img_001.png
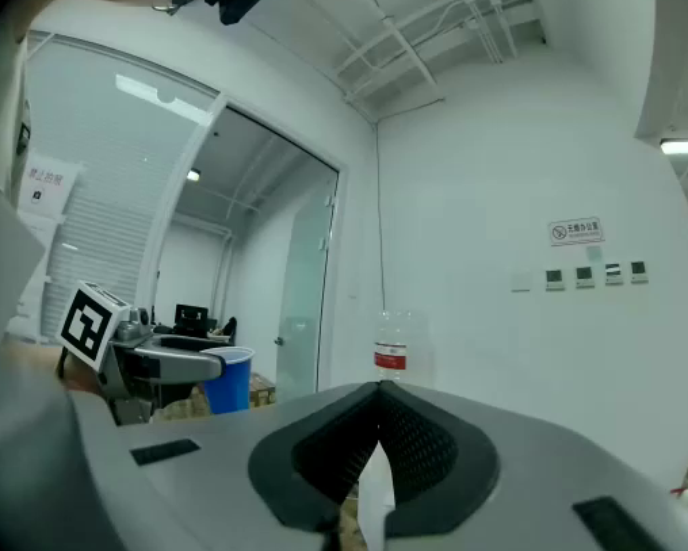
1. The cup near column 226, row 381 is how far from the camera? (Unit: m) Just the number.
0.204
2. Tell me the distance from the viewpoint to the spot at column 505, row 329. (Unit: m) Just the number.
0.726
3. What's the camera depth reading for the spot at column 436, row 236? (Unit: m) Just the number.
1.083
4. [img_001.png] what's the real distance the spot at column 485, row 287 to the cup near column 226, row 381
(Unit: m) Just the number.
1.025
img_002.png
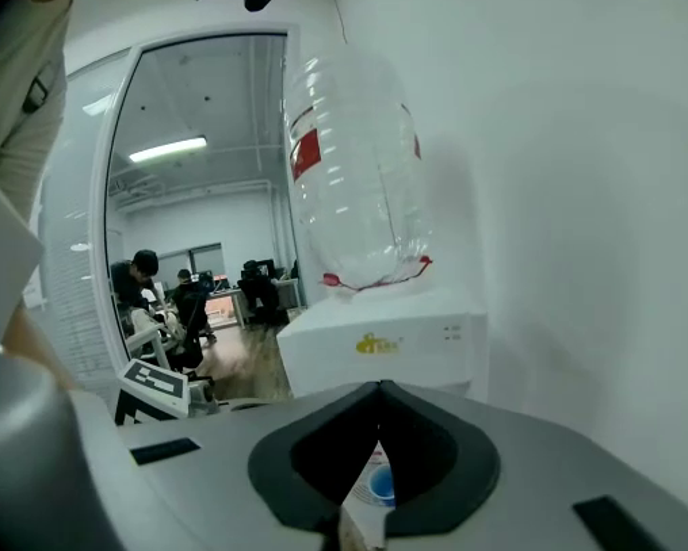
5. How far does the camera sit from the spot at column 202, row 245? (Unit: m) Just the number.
3.869
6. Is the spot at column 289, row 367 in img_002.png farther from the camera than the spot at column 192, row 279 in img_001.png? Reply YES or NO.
NO
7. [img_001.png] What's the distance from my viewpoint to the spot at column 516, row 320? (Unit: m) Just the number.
0.698
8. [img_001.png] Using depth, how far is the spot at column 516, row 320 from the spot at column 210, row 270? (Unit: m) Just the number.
4.684
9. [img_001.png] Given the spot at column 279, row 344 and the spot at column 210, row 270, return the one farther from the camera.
spot at column 210, row 270
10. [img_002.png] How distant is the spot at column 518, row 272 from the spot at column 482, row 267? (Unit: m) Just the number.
0.082
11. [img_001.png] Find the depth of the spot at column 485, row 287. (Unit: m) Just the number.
0.834
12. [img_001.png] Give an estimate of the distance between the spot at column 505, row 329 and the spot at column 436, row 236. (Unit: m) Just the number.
0.624
